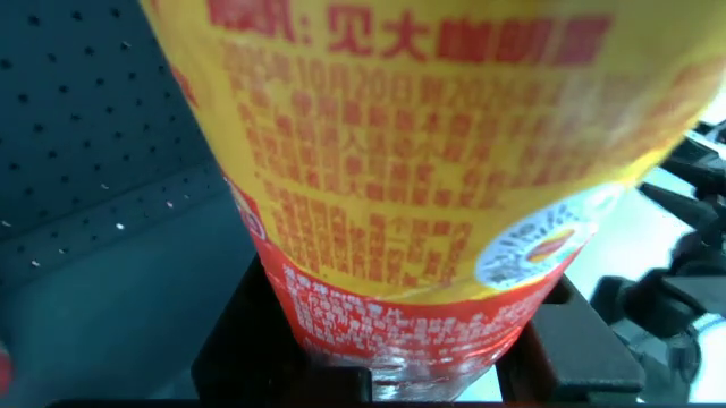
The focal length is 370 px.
Could you estimate how far the spot at pixel [118, 304] is from the camera? Answer: Somewhere near 30.8 cm.
The spot at pixel [145, 302] and the spot at pixel [184, 240]: which is further from the camera? Answer: The spot at pixel [184, 240] is further away.
How much distance separates the camera from the spot at pixel [56, 350]? Answer: 27.3 cm from the camera.
What's the distance from my viewpoint to the spot at pixel [220, 206]? Answer: About 40.8 cm.
Using depth, how far is the spot at pixel [56, 350] from the spot at pixel [220, 206]? Answer: ~18.8 cm
As seen in the photo, which lies farther from the camera: the spot at pixel [660, 288] or the spot at pixel [104, 264]? Answer: The farther one is the spot at pixel [660, 288].
